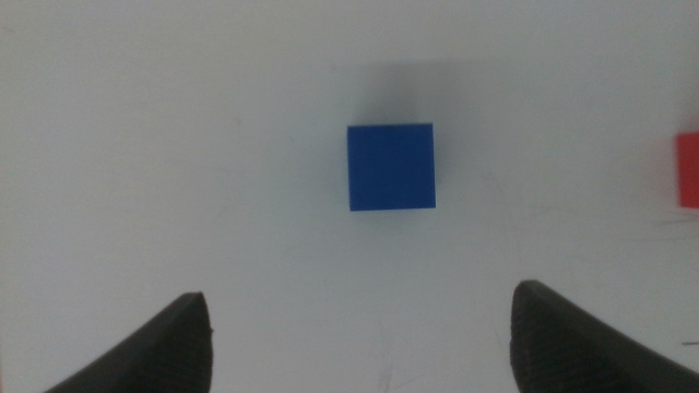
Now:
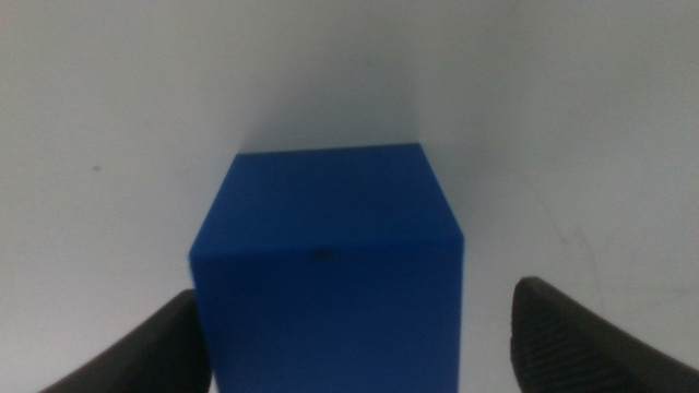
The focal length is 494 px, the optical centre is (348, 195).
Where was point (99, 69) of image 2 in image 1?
[298, 102]
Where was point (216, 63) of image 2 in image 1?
[340, 101]
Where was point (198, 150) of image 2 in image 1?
[329, 134]
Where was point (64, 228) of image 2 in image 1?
[270, 166]
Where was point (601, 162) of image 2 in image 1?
[495, 146]
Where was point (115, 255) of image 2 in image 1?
[288, 181]
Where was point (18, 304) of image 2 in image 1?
[241, 203]
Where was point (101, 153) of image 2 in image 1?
[292, 134]
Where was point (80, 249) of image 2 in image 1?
[274, 177]
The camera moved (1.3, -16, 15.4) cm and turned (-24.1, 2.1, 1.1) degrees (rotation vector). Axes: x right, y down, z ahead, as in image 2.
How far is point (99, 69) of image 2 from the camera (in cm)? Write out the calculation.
In image 1: (298, 102)
Lens distortion: small
With the camera's turn undone = (298, 102) rotated by (24.1, -2.1, -1.1) degrees = (263, -148)
Disparity in y = -148 - 69 = -217 px
Pixels from centre = -148 - 195 = -343 px
Depth = (focal length * move down - pixels from centre * move ahead) / disparity = (494 * (-16) - (-343) * 15.4) / (-217) = (-7904 - (-5282.2)) / (-217) = -2621.8 / (-217) = 12.1 cm
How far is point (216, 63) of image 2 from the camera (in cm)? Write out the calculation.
In image 1: (340, 101)
Lens distortion: small
With the camera's turn undone = (340, 101) rotated by (24.1, -2.1, -1.1) degrees = (314, -149)
Disparity in y = -149 - 63 = -212 px
Pixels from centre = -149 - 195 = -344 px
Depth = (focal length * move down - pixels from centre * move ahead) / disparity = (494 * (-16) - (-344) * 15.4) / (-212) = (-7904 - (-5297.6)) / (-212) = -2606.4 / (-212) = 12.3 cm
